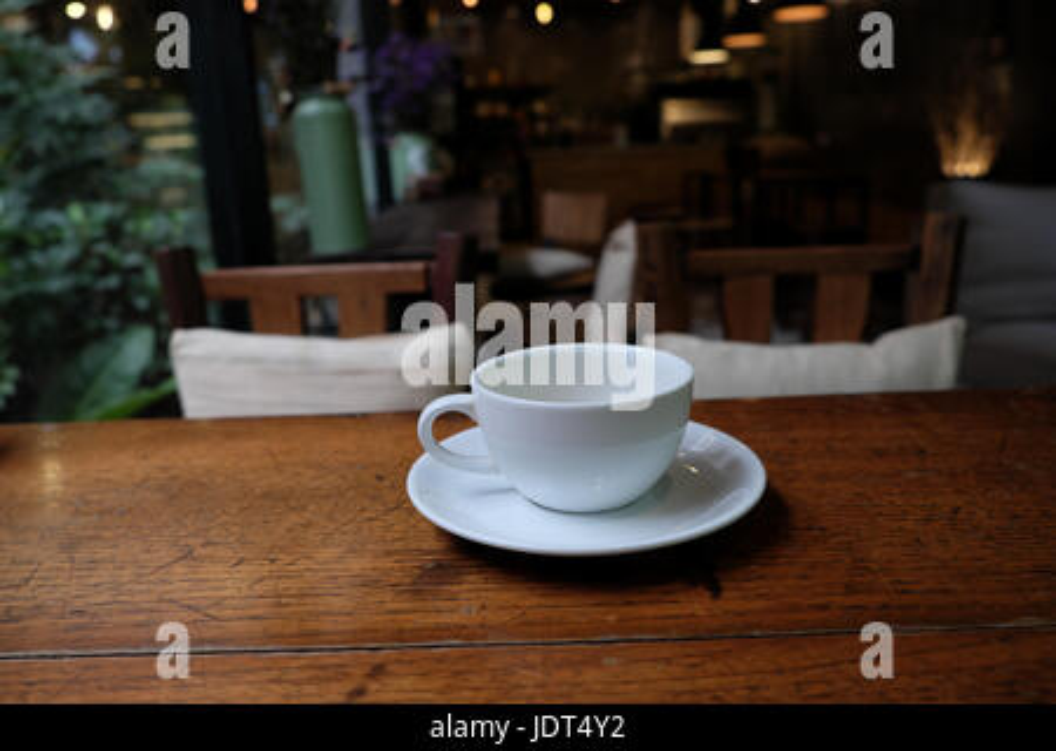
If I'm looking through this camera, how far away is the white coffee cup @ (x=573, y=421) (cm)?
=> 47.1
Which of pixel (x=221, y=390) and pixel (x=756, y=543) is the camera farther from?
=> pixel (x=221, y=390)
i need the depth for the white saucer @ (x=623, y=531)
(Unit: cm)
=> 48.5
Camera-to-pixel (x=608, y=479) range (cm)?
=> 48.6
Please give distance of the white coffee cup @ (x=573, y=421) from the white saucer @ (x=623, y=531). (Unit: cm)
=> 5.4
